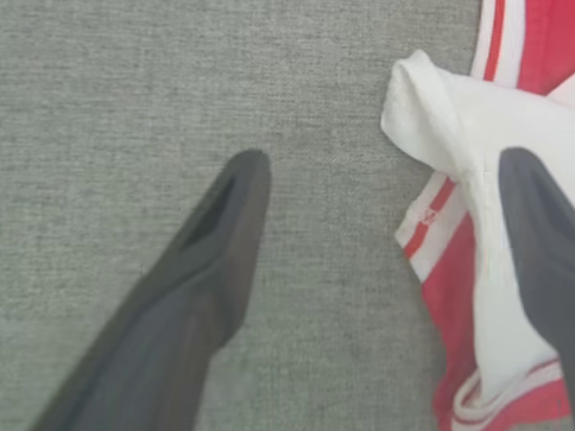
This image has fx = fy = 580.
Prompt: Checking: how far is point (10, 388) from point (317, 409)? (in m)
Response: My estimate is 0.082 meters.

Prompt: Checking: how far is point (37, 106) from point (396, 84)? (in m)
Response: My estimate is 0.107 meters.

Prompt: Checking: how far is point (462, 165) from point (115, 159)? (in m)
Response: My estimate is 0.101 meters.

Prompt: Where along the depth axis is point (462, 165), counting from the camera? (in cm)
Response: Depth: 15.1 centimeters.

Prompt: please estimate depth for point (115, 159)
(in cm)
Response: The depth is 18.4 centimeters.

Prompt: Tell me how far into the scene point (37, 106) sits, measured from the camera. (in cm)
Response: Somewhere near 18.7 centimeters.

